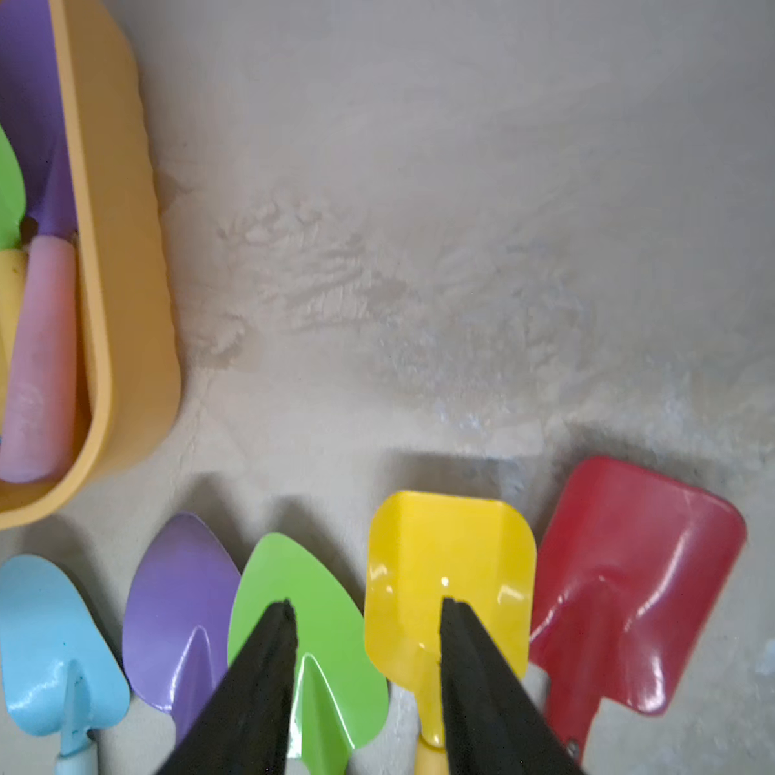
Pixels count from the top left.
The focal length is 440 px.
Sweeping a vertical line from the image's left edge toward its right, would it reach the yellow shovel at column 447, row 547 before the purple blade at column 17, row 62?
no
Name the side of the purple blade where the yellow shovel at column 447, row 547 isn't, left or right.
left
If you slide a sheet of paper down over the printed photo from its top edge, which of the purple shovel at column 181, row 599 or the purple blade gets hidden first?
the purple blade
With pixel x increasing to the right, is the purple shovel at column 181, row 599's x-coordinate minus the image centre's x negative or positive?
negative
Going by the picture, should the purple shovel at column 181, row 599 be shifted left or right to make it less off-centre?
right
